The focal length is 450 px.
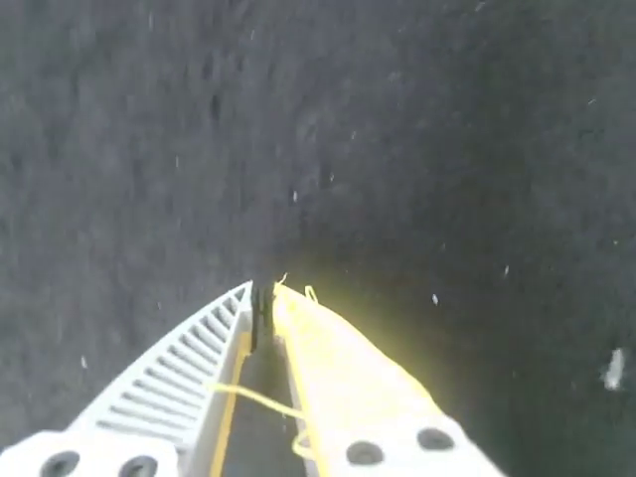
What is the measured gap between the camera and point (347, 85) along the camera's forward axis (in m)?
0.164

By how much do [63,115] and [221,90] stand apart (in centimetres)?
5.6

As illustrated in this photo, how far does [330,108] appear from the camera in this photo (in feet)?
0.536

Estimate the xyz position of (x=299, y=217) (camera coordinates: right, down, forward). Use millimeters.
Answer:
(-6, -8, 160)

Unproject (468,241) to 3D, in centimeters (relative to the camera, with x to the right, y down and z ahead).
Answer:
(5.5, 0.1, 16.3)

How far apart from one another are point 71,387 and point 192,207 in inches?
2.88

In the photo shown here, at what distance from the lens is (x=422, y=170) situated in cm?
16.4

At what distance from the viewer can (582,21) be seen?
0.561 feet

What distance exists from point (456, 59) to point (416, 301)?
0.091 metres

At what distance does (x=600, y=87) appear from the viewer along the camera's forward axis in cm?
17.0

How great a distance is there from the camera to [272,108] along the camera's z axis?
16.2 cm

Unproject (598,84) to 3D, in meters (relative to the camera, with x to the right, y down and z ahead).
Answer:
(0.107, -0.058, 0.170)

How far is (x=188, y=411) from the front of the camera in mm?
83

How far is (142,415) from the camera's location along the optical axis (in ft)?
0.264

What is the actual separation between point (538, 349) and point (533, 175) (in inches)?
2.48

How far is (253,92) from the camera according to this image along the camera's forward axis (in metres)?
0.162

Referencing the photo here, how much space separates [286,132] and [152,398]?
0.105m

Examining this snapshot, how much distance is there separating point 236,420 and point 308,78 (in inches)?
4.86
